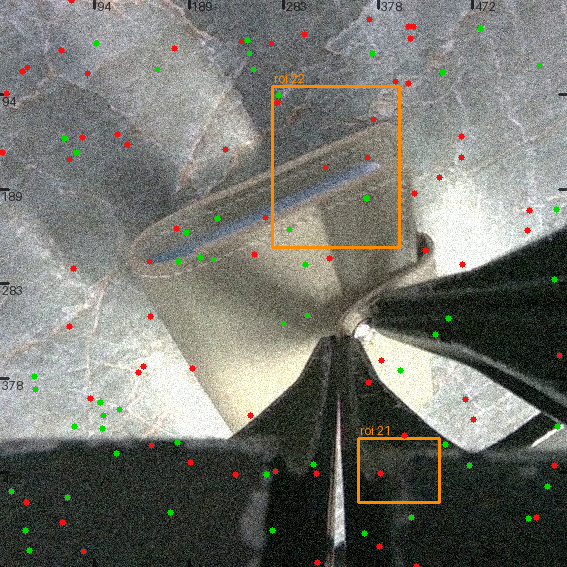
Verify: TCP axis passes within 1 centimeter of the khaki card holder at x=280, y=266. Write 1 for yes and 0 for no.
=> 0
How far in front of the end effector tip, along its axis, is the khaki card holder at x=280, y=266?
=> roughly 1.0 centimeters
